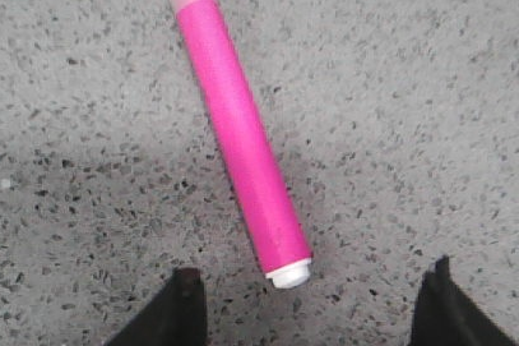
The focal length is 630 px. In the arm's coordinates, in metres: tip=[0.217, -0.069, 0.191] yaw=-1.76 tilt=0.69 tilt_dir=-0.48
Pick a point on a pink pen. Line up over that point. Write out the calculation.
Pink pen: at (282, 248)
Where the gripper would land: (238, 320)
Gap right in the image ≈ 0.010 m
Gap up in the image ≈ 0.021 m
Image right, in the arm's axes = (cos(yaw), sin(yaw)) = (cos(-1.76), sin(-1.76)) = (-0.188, -0.982)
Image up, in the arm's axes = (-sin(yaw), cos(yaw)) = (0.982, -0.188)
Move = gap right * image right + gap up * image up = 0.010 * (-0.188, -0.982) + 0.021 * (0.982, -0.188) = (0.019, -0.014) m
Goal = tip + move = (0.217, -0.069) + (0.019, -0.014) = (0.236, -0.083) m
Distance to move = sqrt(0.019^2 + (-0.014)^2) = 0.024 m
Already lined up (within 0.02 m)? 0.024 >= 0.02, so no
